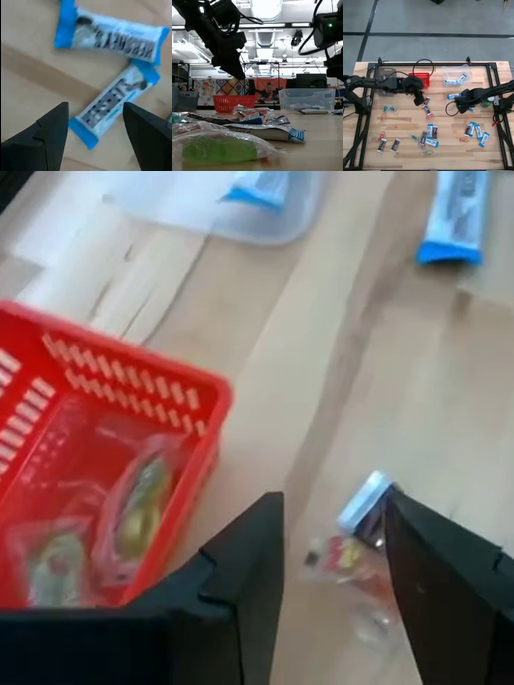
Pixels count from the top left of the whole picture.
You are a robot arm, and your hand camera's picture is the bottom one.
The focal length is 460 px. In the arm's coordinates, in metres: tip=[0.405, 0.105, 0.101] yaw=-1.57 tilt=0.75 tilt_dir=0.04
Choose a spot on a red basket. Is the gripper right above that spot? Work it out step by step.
Red basket: pixel (20, 480)
Going straight down, the gripper lands at: (326, 567)
Error right in the image ≈ -0.142 m
Error up in the image ≈ 0.038 m
Image right, in the arm's axes = (cos(yaw), sin(yaw)) = (cos(-1.57), sin(-1.57)) = (0.001, -1.000)
Image up, in the arm's axes = (-sin(yaw), cos(yaw)) = (1.000, 0.001)
Move = error right · image right + error up · image up = -0.142 · (0.001, -1.000) + 0.038 · (1.000, 0.001) = (0.038, 0.142) m
Goal = tip + move = (0.405, 0.105) + (0.038, 0.142) = (0.443, 0.247) m
Distance to move = √(0.038² + 0.142²) = 0.147 m
Lined up (within 0.02 m)? 0.147 ≥ 0.02, so no
